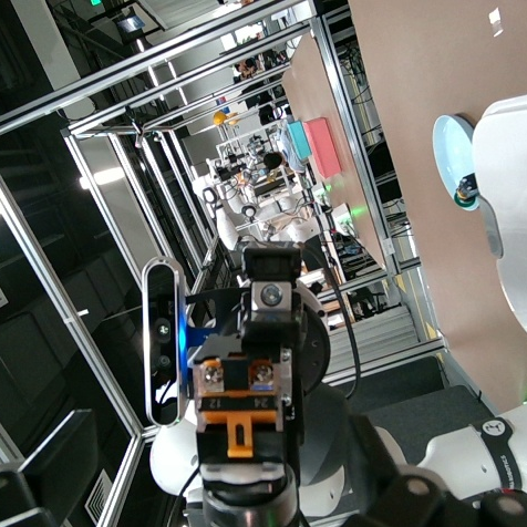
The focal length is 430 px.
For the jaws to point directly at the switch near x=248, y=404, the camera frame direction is up.
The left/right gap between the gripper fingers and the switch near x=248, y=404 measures 9 millimeters right.
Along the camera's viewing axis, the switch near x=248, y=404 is 153 millimeters out.
